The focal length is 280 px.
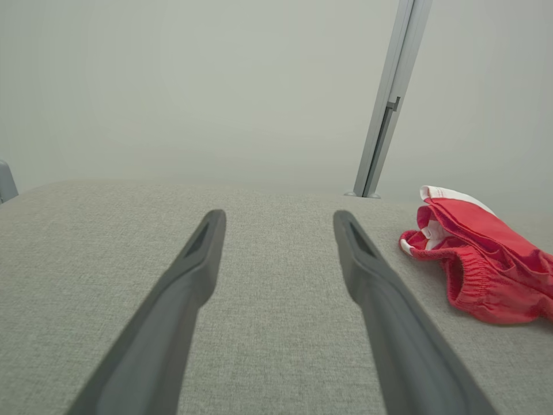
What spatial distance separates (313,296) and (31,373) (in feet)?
0.682

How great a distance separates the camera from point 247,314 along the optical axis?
9.31 inches

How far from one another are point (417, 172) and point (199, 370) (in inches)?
29.04

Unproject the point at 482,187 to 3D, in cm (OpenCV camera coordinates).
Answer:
(57.9, -5.6, 76.5)

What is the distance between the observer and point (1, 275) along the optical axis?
257mm

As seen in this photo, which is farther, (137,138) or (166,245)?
(137,138)

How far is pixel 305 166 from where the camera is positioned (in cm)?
75.2

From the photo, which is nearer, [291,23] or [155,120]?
[291,23]

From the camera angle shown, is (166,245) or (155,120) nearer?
(166,245)

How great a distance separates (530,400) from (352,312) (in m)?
0.137

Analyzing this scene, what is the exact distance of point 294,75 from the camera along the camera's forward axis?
0.646 meters

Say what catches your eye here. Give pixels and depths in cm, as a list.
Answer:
- shorts [501,271]: 22.3 cm

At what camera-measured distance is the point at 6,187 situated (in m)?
0.831

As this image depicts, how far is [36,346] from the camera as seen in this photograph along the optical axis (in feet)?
0.660

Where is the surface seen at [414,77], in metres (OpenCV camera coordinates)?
(0.323, -0.305, 0.639)

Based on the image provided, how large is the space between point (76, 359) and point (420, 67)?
76.8 cm

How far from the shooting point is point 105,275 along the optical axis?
26.3 cm

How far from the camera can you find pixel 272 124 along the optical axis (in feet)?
2.303
